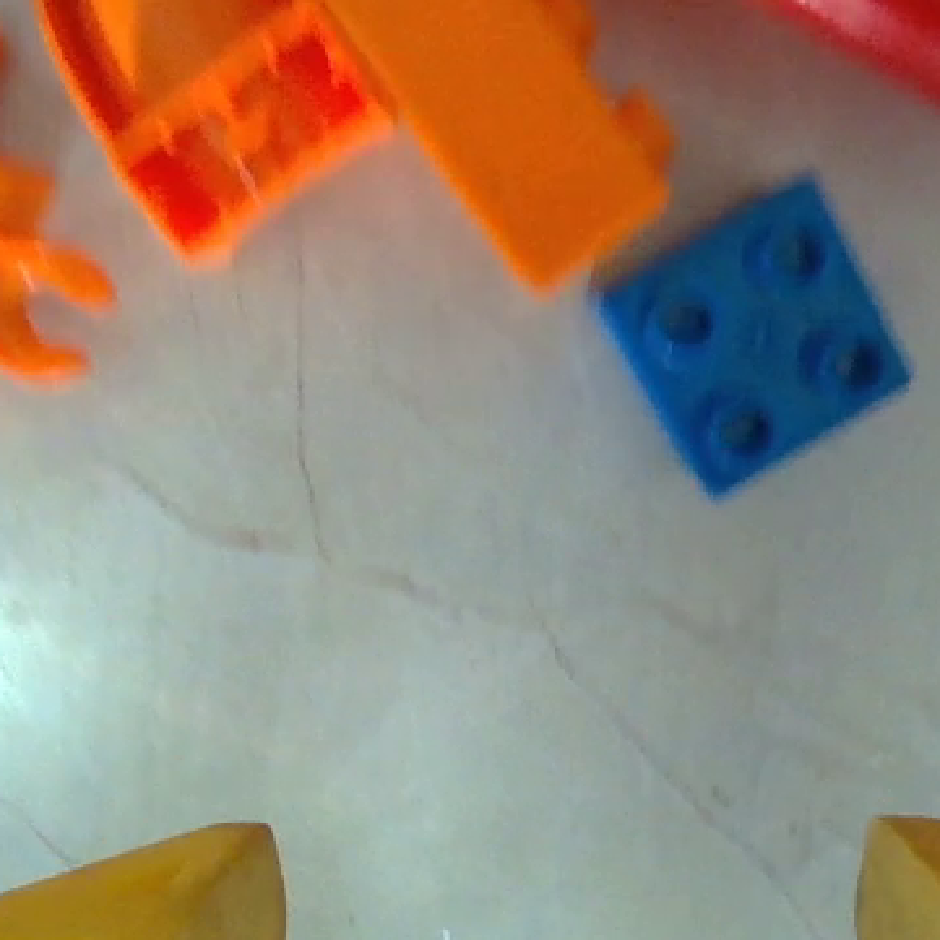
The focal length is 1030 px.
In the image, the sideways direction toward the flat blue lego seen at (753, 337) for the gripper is right.
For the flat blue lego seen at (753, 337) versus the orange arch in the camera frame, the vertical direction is down.
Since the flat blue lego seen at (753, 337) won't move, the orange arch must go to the right in the image to meet it.
